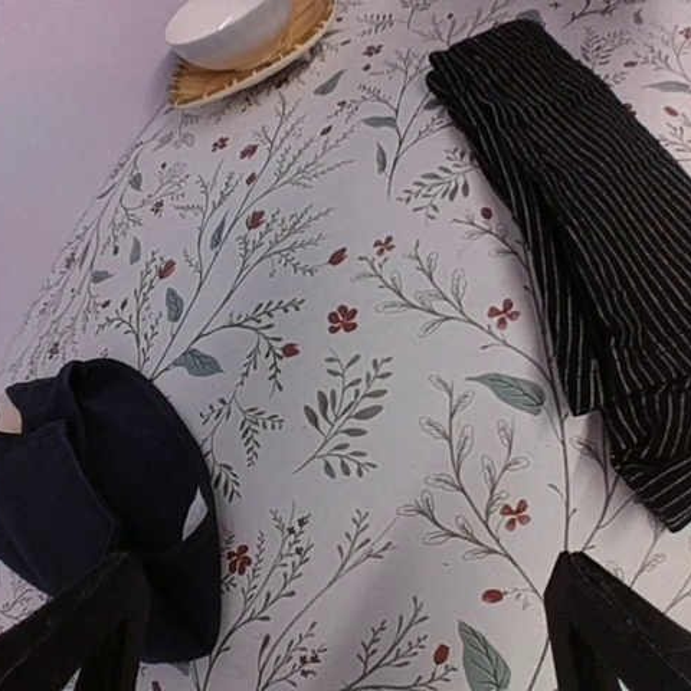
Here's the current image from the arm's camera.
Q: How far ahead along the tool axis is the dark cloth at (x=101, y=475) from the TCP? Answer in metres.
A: roughly 0.13 metres
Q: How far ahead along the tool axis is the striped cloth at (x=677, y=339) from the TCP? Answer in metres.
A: roughly 0.08 metres
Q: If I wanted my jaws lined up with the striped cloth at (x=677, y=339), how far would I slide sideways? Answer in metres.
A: 0.13 metres right
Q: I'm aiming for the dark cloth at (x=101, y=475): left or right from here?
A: left
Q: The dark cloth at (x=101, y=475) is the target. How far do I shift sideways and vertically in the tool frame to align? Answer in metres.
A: 0.14 metres left, then 0.10 metres down
